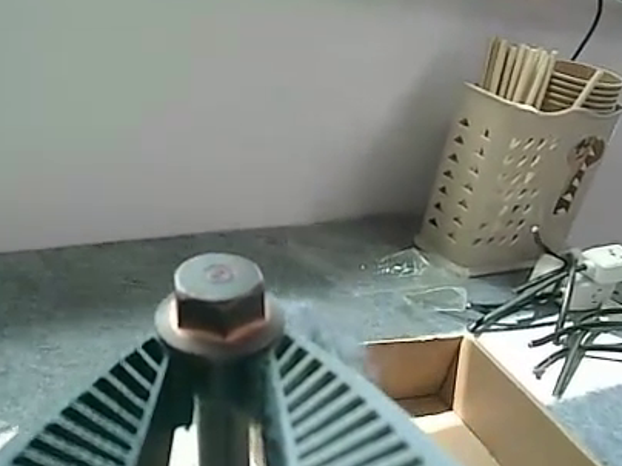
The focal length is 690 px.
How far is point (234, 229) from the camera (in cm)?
61.6
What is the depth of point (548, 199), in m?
0.632
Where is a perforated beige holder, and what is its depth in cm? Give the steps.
Position in the image: (519, 163)
Edges: (484, 272), (540, 111)
Size in pixels = sqrt((540 - 484)^2 + (272 - 111)^2) = 170 px
Real size: about 15.3 cm
Depth = focal length * real size / size in pixels = 690 * 15.3 / 170 = 62.1 cm
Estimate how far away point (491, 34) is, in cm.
65.3
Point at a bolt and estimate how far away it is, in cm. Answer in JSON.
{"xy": [234, 300], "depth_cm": 11.3}
